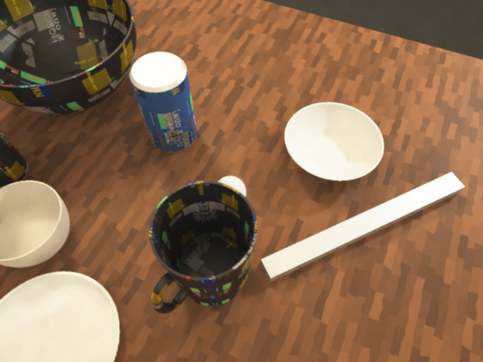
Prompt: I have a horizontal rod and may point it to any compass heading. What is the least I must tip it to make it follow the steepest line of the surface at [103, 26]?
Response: 59 degrees.

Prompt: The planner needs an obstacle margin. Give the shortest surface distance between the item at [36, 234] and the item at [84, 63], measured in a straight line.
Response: 9.3 cm.

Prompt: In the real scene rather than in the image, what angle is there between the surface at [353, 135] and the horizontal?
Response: 36 degrees.

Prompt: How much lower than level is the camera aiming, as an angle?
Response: 59 degrees.

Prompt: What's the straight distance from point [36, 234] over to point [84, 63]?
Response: 29.4 cm.

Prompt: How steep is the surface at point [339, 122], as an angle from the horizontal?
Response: 38 degrees.

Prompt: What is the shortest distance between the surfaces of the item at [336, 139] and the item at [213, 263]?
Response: 11.8 cm.

